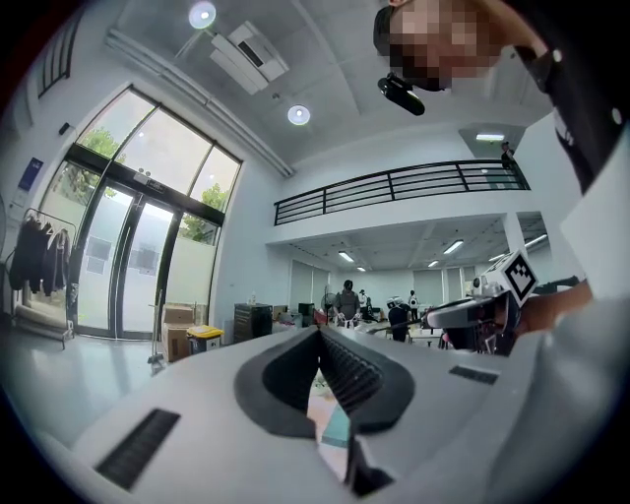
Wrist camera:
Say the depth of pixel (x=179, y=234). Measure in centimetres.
Around 216.7 centimetres.
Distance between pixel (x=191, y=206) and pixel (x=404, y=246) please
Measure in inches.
approx 205.1 inches
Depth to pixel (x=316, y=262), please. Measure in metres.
Close to 5.991 metres.
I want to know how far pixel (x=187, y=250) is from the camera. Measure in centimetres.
Maybe 228.7 centimetres.
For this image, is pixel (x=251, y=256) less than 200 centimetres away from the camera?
no
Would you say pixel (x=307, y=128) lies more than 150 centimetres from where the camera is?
yes
